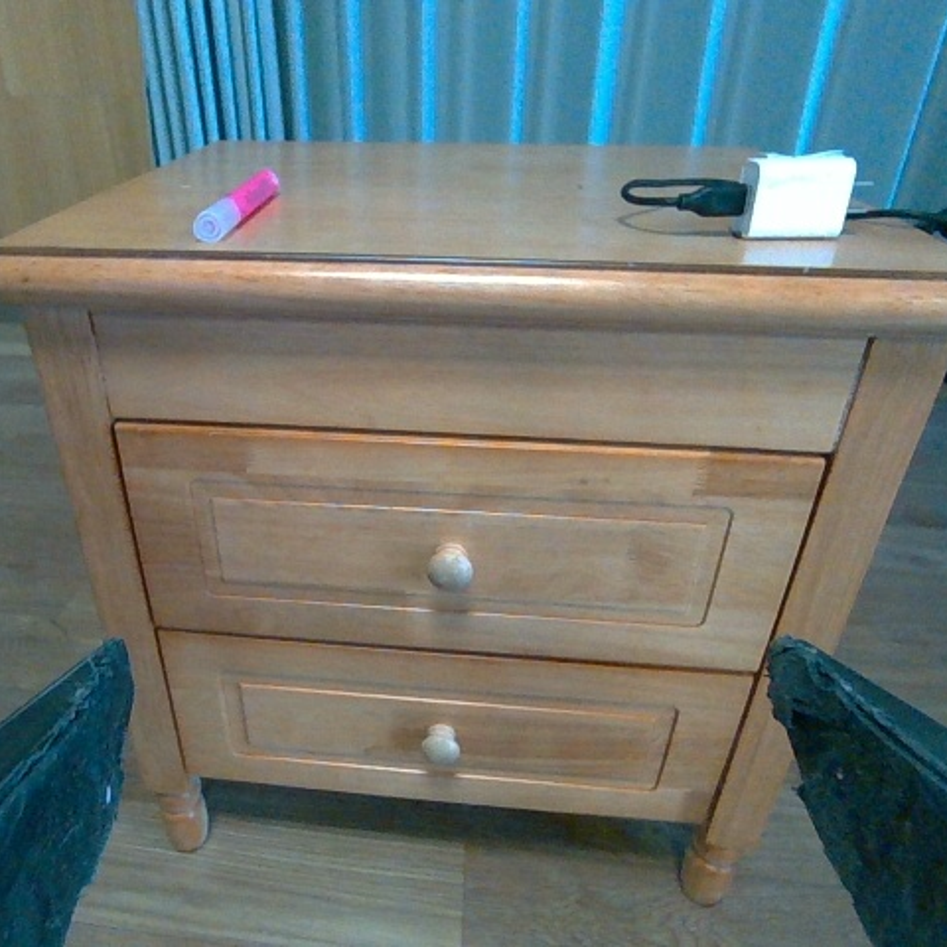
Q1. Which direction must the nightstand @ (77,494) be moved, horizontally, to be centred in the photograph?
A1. right

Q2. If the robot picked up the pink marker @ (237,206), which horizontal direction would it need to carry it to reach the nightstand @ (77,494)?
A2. left

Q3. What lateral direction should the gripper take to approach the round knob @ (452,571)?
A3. right

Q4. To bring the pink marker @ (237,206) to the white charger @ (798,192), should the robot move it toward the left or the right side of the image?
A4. right

